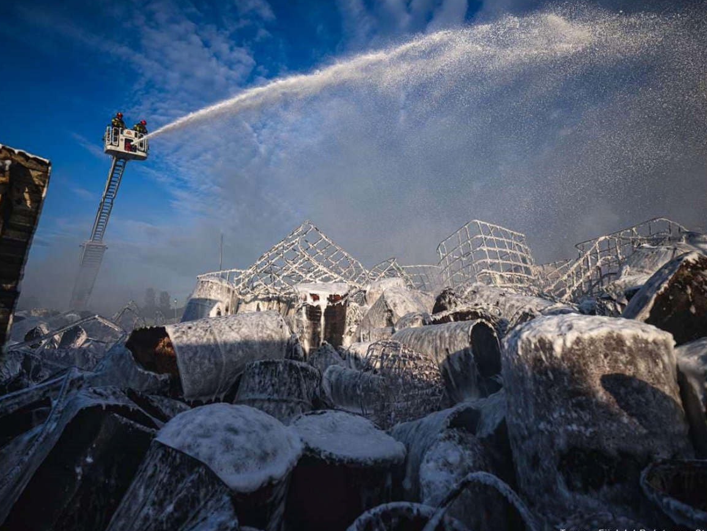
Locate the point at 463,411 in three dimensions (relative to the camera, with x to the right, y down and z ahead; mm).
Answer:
(896, 1205, 2890)

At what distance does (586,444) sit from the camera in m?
1.83

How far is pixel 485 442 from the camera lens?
8.16 feet

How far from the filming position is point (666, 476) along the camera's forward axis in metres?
1.45

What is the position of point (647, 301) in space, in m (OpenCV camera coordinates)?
(2.14, 0.26, 2.61)

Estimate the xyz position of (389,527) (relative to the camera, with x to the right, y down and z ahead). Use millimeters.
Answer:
(166, 1251, 1675)

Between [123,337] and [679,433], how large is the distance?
18.0ft

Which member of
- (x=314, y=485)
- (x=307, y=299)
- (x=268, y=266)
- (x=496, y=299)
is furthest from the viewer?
(x=268, y=266)

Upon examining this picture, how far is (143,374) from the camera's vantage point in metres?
3.95

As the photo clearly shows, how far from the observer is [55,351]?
7.73 metres

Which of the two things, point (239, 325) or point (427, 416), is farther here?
point (239, 325)

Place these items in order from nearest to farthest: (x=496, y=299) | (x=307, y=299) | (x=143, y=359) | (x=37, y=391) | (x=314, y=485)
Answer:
(x=314, y=485)
(x=37, y=391)
(x=143, y=359)
(x=496, y=299)
(x=307, y=299)

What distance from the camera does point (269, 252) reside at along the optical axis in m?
12.0

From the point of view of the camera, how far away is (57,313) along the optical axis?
65.4ft

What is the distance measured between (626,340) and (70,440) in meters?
3.23

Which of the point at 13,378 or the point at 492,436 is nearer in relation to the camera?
the point at 492,436

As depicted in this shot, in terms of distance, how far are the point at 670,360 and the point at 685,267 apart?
1.06 meters

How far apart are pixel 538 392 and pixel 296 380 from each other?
251 cm

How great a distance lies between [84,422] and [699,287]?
4179mm

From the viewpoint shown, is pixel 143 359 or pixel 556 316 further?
pixel 143 359

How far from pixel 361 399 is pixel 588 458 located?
9.73 feet

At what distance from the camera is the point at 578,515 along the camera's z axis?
1.43 metres

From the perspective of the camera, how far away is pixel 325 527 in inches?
83.9
